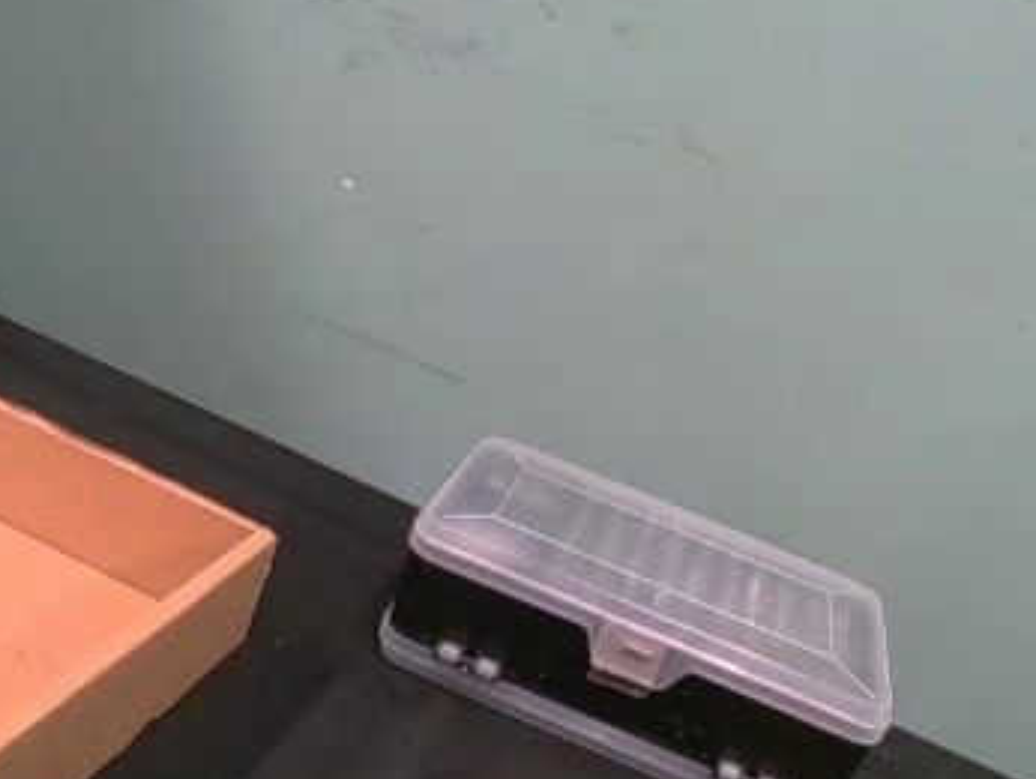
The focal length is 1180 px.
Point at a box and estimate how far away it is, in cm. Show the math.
Position in the image: (576, 603)
Opposite edges: (411, 533), (885, 734)
Size in pixels = √((885 − 411)² + (734 − 533)²) = 515 px
True size ≈ 15.2 cm
Depth = focal length × true size ÷ size in pixels = 1180 × 15.2 ÷ 515 = 34.8 cm
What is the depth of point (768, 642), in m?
0.367
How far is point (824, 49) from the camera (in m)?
0.607
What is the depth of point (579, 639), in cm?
35.6
